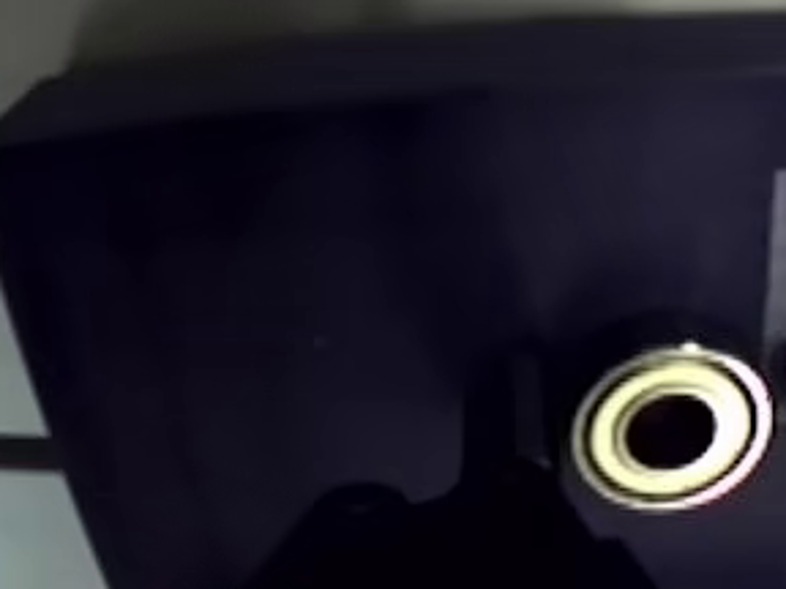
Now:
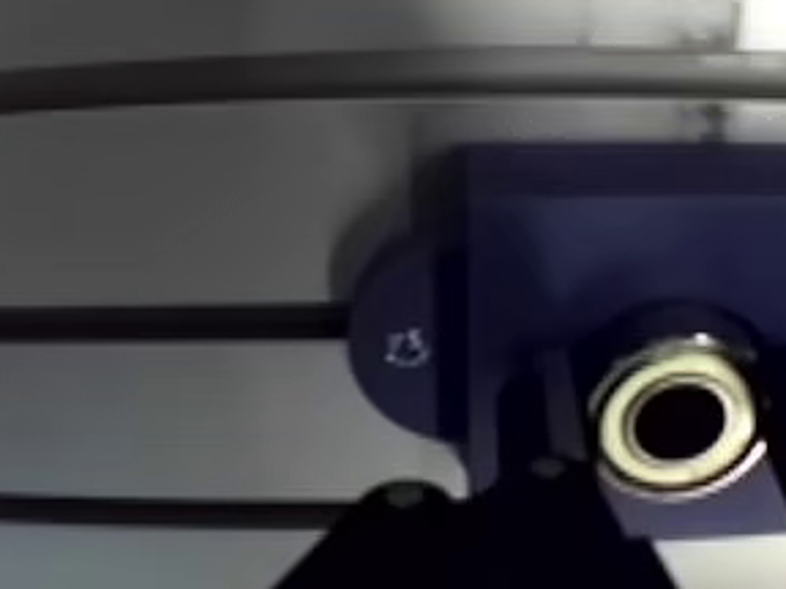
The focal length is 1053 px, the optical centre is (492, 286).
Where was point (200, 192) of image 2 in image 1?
out of view
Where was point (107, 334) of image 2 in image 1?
out of view
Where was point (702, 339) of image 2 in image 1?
moved
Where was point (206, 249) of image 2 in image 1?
out of view
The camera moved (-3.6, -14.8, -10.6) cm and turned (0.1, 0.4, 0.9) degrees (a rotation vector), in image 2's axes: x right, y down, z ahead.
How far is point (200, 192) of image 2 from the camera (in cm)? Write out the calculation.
In image 1: out of view, so can't triangulate
Depth by eye ≈ 19.0 cm
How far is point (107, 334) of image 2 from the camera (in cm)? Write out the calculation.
In image 1: out of view, so can't triangulate
Depth by eye ≈ 20.5 cm
